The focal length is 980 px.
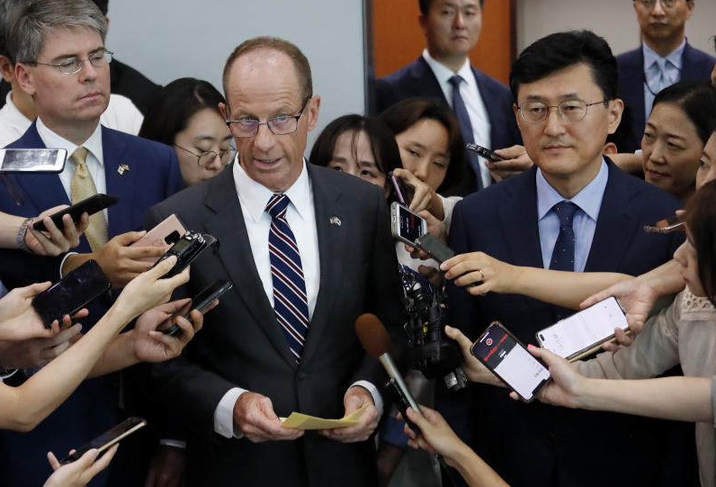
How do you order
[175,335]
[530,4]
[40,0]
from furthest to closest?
[530,4]
[40,0]
[175,335]

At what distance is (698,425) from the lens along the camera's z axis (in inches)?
98.4

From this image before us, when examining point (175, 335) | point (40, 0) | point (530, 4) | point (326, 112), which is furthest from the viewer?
point (530, 4)

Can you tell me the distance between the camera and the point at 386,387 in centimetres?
265

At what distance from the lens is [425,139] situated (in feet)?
12.1

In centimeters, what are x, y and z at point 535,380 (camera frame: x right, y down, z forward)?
(43, 33, 239)

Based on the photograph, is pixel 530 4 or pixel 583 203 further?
pixel 530 4

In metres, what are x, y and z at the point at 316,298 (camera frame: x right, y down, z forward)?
(-0.11, 0.15, 2.65)

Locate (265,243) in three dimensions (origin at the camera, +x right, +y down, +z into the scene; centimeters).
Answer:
(-25, 0, 266)

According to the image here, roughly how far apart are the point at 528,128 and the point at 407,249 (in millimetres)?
497

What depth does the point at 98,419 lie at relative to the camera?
295 cm

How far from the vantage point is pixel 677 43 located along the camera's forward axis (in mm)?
5200

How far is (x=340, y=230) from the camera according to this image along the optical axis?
269 centimetres

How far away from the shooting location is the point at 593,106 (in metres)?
2.80

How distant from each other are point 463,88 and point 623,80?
850 mm

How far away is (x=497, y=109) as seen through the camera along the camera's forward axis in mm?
4829

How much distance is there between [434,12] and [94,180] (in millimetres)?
2660

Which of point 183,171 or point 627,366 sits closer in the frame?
point 627,366

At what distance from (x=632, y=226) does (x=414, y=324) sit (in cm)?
66

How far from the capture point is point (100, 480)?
2.91 m

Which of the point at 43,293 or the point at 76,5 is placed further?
the point at 76,5

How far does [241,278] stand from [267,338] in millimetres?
172

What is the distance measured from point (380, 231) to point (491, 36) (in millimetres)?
4294
